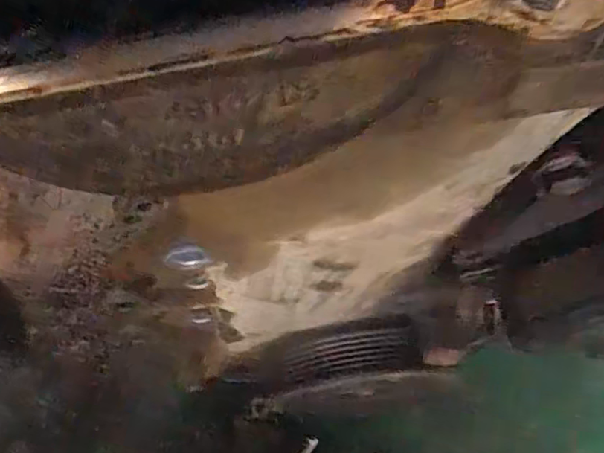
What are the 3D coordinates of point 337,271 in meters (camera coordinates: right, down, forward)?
(0.016, 0.024, 0.295)

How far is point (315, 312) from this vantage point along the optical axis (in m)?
0.341

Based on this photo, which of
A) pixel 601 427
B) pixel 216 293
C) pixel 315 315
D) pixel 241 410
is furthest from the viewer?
pixel 601 427

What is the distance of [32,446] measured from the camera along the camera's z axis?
531mm

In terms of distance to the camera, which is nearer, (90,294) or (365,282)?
(365,282)

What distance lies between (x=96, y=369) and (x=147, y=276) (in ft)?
0.361

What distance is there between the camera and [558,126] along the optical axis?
0.665 ft

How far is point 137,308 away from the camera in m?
0.588

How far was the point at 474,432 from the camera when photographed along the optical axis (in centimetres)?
58.3

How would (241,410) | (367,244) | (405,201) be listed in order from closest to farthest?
(405,201) → (367,244) → (241,410)

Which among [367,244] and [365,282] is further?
[365,282]

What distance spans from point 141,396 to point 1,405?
14.1 cm

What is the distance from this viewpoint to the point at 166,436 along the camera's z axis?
1.826ft

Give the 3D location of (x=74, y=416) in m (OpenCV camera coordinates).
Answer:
(-0.230, 0.194, 0.550)

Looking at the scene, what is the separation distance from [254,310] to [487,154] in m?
0.167

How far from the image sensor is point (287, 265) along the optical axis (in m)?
0.277

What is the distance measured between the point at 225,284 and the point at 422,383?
0.347 m

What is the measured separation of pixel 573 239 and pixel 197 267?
177mm

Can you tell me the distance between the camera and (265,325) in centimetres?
35.0

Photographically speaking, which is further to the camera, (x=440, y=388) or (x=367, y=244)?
(x=440, y=388)

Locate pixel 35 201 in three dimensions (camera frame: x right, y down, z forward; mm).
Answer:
(-307, -27, 628)

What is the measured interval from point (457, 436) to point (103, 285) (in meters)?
0.389

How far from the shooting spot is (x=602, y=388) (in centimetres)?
63.5
